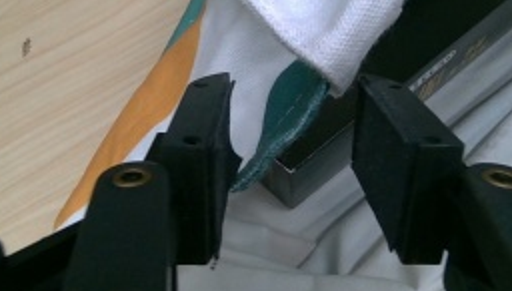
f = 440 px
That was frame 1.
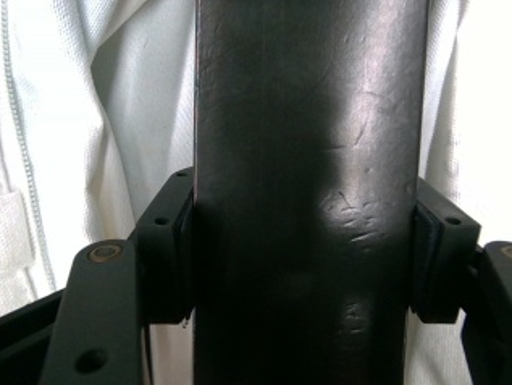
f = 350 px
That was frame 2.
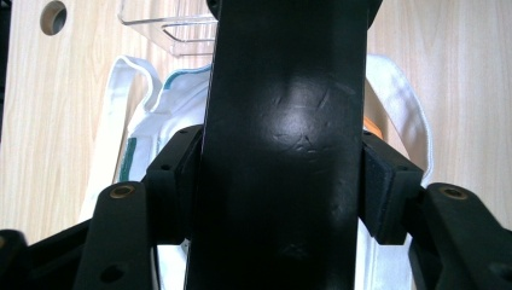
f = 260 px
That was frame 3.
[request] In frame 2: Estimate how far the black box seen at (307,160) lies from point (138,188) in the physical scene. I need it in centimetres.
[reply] 10.8 cm
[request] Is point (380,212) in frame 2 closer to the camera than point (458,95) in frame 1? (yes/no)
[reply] Yes
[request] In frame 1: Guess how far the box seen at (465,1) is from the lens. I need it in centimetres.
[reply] 19.2 cm
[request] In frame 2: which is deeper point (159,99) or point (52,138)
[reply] Point (159,99)
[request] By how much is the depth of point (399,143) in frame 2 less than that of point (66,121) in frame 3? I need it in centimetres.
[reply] 26.4 cm
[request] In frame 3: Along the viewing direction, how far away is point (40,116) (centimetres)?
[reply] 35.2 cm
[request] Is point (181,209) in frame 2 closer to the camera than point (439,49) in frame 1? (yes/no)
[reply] Yes
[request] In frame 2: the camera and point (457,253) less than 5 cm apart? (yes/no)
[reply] No
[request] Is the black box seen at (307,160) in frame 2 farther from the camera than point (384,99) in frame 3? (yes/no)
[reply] No
